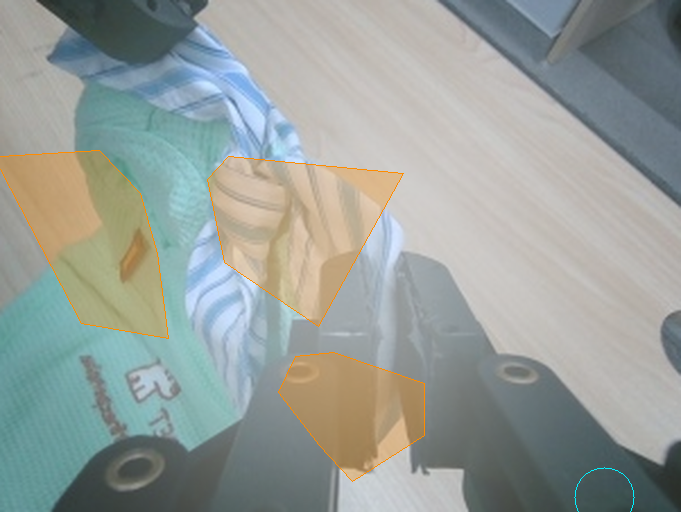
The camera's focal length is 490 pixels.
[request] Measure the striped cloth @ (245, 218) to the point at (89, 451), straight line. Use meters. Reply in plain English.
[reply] The striped cloth @ (245, 218) and the point at (89, 451) sit about 0.165 m from each other.
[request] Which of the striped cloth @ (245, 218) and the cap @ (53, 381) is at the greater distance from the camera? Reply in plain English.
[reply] Of the striped cloth @ (245, 218) and the cap @ (53, 381), the more remote from the camera is the cap.
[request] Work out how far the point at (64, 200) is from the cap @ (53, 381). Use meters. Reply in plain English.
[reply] distance from the point at (64, 200) to the cap @ (53, 381) is roughly 0.103 m
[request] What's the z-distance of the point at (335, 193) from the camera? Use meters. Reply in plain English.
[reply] Measured from the camera, the point at (335, 193) is 0.093 m away.
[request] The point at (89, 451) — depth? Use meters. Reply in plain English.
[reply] The image puts the point at (89, 451) at a depth of 0.206 m.
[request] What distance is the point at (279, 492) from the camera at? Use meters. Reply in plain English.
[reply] The point at (279, 492) sits 0.049 m from the camera.
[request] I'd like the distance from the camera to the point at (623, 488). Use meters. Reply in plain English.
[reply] The point at (623, 488) sits 0.049 m from the camera.
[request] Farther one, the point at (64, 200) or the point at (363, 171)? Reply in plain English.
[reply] Looking at the point at (64, 200) and the point at (363, 171), the one further back is the point at (363, 171).
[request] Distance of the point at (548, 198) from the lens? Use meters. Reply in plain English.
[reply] The point at (548, 198) is at a depth of 0.322 m.
